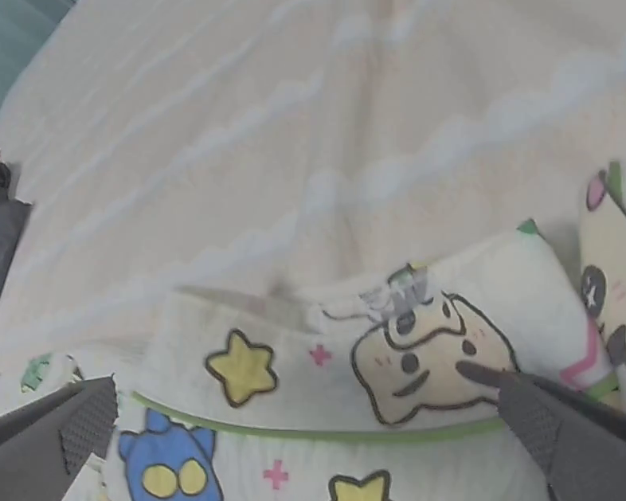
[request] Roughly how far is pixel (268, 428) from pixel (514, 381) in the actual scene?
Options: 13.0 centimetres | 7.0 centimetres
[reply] 7.0 centimetres
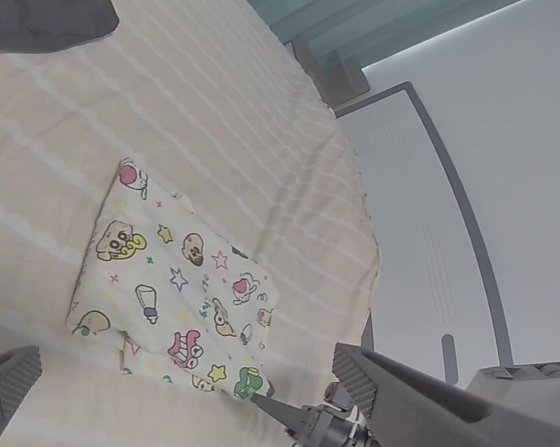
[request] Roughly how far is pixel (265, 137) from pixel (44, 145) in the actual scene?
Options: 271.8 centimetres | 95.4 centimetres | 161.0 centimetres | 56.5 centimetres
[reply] 56.5 centimetres
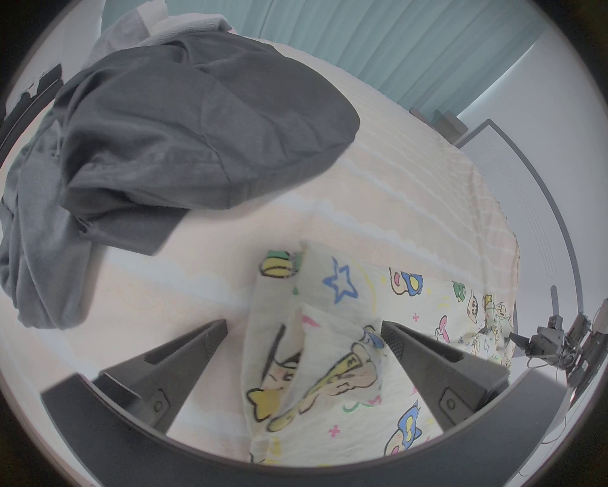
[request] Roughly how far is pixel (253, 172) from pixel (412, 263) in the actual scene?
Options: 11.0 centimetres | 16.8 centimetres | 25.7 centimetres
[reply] 16.8 centimetres
